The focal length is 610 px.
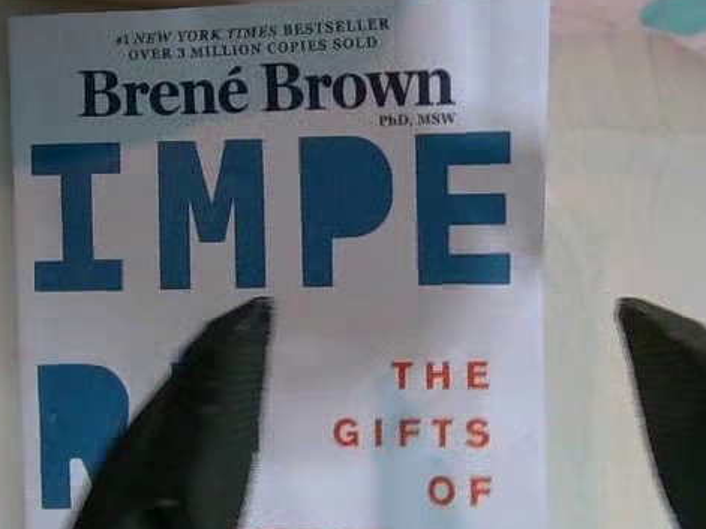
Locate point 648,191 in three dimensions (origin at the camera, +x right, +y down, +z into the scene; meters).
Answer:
(0.096, -0.024, 0.191)

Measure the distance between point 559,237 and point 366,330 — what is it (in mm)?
64

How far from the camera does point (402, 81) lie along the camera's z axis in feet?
0.513

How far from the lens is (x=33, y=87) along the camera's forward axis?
169mm

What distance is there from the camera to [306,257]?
16.3 cm

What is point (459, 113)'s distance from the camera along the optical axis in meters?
0.157

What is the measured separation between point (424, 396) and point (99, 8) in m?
0.138

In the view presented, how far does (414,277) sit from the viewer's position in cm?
16.1

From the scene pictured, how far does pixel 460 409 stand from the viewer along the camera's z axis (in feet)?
0.543

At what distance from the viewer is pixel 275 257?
16.4 centimetres

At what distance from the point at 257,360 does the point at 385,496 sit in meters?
0.084

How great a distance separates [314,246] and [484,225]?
0.151ft

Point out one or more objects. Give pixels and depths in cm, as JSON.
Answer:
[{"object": "book", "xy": [282, 263], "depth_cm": 16.4}]

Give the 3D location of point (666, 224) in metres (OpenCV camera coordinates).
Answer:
(0.104, -0.013, 0.194)

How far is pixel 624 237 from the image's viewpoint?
0.186m
